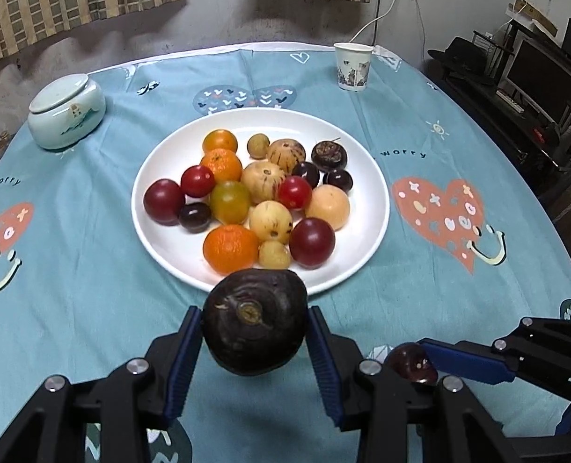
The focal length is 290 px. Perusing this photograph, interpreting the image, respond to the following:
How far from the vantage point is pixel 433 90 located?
1.644ft

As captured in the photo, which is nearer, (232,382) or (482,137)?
(232,382)

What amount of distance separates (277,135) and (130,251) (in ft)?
0.718

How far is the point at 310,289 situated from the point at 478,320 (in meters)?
0.194

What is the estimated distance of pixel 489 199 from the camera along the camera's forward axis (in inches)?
13.43

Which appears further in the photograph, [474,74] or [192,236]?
[474,74]

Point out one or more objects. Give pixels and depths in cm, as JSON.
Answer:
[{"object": "teal cloth", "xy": [75, 279], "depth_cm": 21.7}, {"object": "paper cup", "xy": [352, 67], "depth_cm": 43.3}, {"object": "pale lidded ceramic jar", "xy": [66, 111], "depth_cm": 29.0}, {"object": "dark brown round fruit", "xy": [255, 321], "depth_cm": 10.9}, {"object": "white plate", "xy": [370, 204], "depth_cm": 28.6}]

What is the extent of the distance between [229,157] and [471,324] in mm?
299

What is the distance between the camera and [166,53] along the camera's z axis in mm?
874

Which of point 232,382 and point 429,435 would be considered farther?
point 232,382

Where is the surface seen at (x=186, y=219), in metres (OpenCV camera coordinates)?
(-0.087, -0.011, 0.243)

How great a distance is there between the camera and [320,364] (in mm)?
92

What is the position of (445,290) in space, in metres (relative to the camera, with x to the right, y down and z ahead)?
(0.165, 0.058, 0.257)

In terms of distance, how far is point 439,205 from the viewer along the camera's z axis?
319 millimetres

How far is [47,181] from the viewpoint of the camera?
0.285m

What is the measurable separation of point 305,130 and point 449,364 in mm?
301

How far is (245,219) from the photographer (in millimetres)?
268

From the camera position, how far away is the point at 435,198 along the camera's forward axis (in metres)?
0.324
